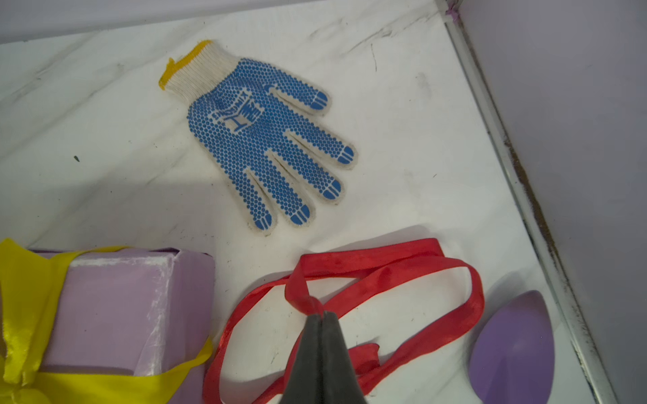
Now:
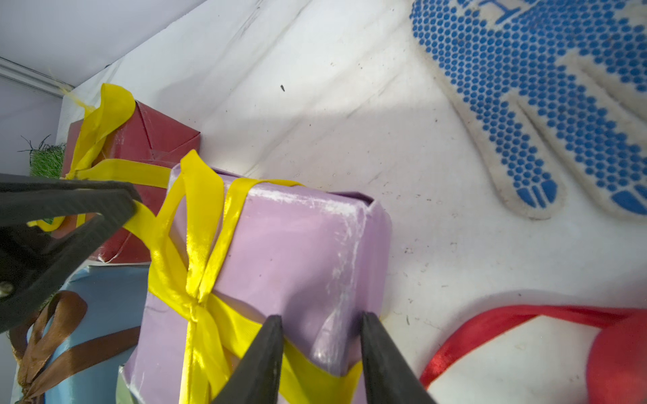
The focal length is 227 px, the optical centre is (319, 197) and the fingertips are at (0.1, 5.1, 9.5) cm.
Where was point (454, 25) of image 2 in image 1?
[213, 128]
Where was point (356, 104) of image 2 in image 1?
[154, 174]
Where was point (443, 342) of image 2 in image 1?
[229, 326]
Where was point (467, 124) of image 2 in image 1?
[228, 186]
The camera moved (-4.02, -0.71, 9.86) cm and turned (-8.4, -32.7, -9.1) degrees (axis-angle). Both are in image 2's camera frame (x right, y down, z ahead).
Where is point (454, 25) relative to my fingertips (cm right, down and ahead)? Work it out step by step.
Same point in image 1: (213, 128)
Lens distortion: small
Without the rotation = (213, 128) rotated by (8.4, 32.7, 9.1) degrees = (362, 90)
Shift in x = 362 - 454 = -92 px
Pixels from centre = 362 - 319 = 43 px
Depth = (focal length * move right - pixels from centre * move ahead) / shift = (227 * (-4.02) - 43 * 9.86) / (-92) = (-912.54 - 423.98) / (-92) = -1336.52 / (-92) = 14.5 cm
Right of the camera: about 8.6 cm
Down from the camera: about -10.2 cm
Offset = (right, down, depth) - fingertips = (8.6, -10.2, 14.5) - (0.1, 5.1, 9.5) = (8.5, -15.3, 5.0) cm
Would closing now pinch that exact spot? no
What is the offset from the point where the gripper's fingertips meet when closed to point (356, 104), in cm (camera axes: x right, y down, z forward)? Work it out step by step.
Same point in image 1: (154, 174)
Lens distortion: small
Without the rotation = (154, 174) rotated by (8.4, 32.7, 9.1) degrees = (310, 134)
Shift in x = 310 - 356 = -46 px
Pixels from centre = 310 - 319 = -9 px
Depth = (focal length * move right - pixels from centre * move ahead) / shift = (227 * (-4.02) - (-9) * 9.86) / (-46) = (-912.54 - (-88.74)) / (-46) = -823.8 / (-46) = 17.9 cm
Right of the camera: about 2.9 cm
Down from the camera: about -6.8 cm
Offset = (right, down, depth) - fingertips = (2.9, -6.8, 17.9) - (0.1, 5.1, 9.5) = (2.8, -11.9, 8.4) cm
Would closing now pinch that exact spot? no
